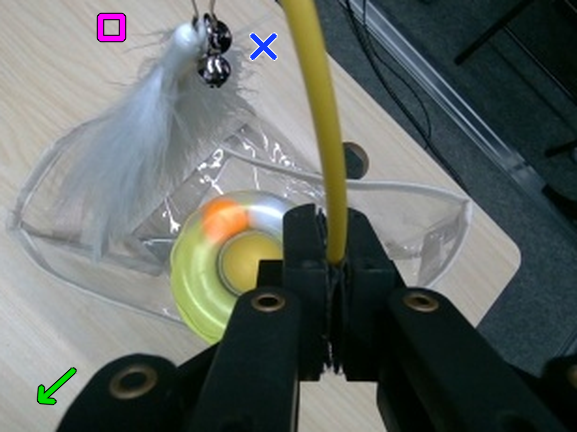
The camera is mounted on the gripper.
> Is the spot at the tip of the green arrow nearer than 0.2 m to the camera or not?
no
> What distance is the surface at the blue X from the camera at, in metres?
The surface at the blue X appears at a camera distance of 0.491 m.
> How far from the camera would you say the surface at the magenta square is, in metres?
Seen from the camera, the surface at the magenta square lies at a depth of 0.461 m.
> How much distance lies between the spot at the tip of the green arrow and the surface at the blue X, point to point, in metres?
The surface at the blue X lies at a distance from the spot at the tip of the green arrow of about 0.451 m.
